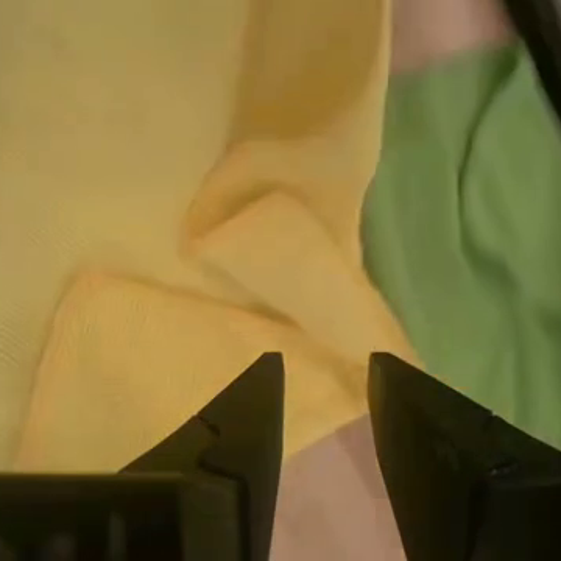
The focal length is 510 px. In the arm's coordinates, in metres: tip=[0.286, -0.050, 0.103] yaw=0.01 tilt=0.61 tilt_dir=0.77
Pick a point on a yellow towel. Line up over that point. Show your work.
Yellow towel: pixel (136, 337)
Where the gripper would land: (180, 338)
Gap right in the image ≈ -0.017 m
Gap up in the image ≈ 0.000 m
Image right, in the arm's axes = (cos(yaw), sin(yaw)) = (cos(0.01), sin(0.01)) = (1.000, 0.010)
Image up, in the arm's axes = (-sin(yaw), cos(yaw)) = (-0.010, 1.000)
Move = gap right × image right + gap up × image up = -0.017 × (1.000, 0.010) + 0.000 × (-0.010, 1.000) = (-0.017, 0.000) m
New position = tip + move = (0.286, -0.050) + (-0.017, 0.000) = (0.269, -0.050) m
Distance to move = √((-0.017)² + 0.000²) = 0.017 m
Already lined up (within 0.02 m)? 0.017 < 0.02, so yes
